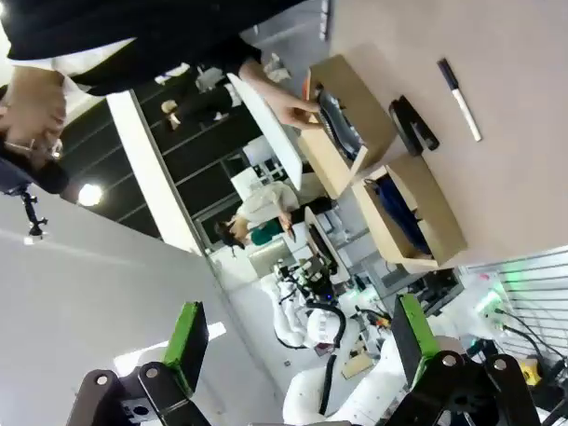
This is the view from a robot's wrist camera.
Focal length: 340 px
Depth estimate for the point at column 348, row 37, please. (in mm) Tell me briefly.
The point at column 348, row 37 sits 667 mm from the camera.
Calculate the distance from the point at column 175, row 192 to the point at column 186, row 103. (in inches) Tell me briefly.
Straight-line distance, the point at column 175, row 192 to the point at column 186, row 103: 105.5 in.
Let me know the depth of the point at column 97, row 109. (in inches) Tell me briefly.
Looking through the camera, the point at column 97, row 109 is about 251.9 in away.
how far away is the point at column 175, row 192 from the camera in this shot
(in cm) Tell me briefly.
The estimated depth of the point at column 175, row 192 from the camera is 658.3 cm.
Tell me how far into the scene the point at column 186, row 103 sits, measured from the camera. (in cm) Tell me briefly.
The point at column 186, row 103 sits 428.1 cm from the camera.
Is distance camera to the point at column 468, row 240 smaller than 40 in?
Yes.
